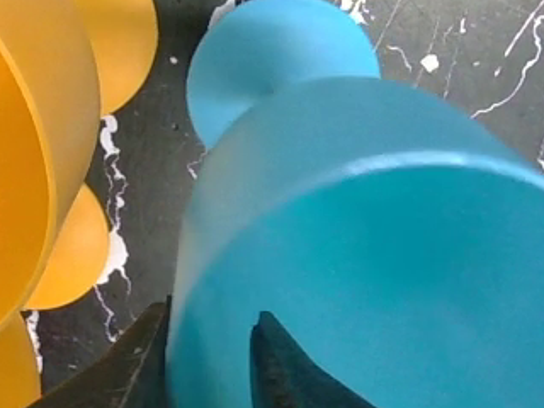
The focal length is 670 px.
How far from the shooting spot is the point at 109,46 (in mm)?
254

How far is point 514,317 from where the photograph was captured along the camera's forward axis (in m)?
0.15

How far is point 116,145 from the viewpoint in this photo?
10.65 inches

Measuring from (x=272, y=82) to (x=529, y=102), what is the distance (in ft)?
0.33

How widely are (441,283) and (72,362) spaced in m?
0.20

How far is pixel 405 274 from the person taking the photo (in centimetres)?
18.2

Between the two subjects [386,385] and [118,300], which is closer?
[386,385]

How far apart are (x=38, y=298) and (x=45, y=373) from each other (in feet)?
0.14

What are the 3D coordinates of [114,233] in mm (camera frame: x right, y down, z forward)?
(-68, 13, 285)

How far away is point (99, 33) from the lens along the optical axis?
25.2 cm

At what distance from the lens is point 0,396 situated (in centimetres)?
16.4

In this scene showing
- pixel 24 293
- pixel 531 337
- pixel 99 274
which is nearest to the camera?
pixel 24 293

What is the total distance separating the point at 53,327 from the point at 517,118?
220 millimetres

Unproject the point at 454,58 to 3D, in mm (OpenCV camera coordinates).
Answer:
(69, -55, 263)

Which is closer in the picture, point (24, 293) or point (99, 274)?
point (24, 293)

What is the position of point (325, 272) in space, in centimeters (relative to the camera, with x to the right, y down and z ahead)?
(1.5, 2.0, 18.9)

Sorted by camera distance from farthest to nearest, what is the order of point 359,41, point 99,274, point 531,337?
1. point 99,274
2. point 359,41
3. point 531,337

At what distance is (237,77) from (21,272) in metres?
0.15

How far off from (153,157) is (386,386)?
0.484ft

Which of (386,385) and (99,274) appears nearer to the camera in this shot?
(386,385)

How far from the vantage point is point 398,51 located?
0.26 meters

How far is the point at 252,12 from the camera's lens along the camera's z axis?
248 millimetres

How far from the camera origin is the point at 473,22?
259 millimetres
